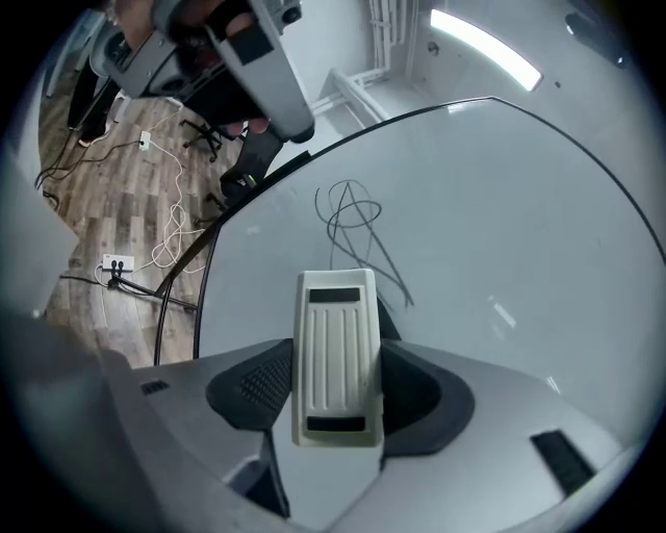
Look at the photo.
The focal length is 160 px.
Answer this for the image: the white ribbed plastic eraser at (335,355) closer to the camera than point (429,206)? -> yes
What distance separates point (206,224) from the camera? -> around 116.5 centimeters
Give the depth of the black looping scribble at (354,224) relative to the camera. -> around 18.6 centimeters
